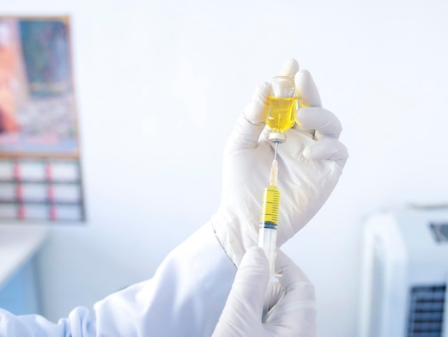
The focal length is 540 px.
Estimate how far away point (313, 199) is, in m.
0.504
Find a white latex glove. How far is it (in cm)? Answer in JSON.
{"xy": [294, 161], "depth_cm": 51.7}
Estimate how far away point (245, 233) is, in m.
0.505
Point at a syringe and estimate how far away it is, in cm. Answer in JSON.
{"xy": [269, 215], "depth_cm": 46.8}
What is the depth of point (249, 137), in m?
0.515
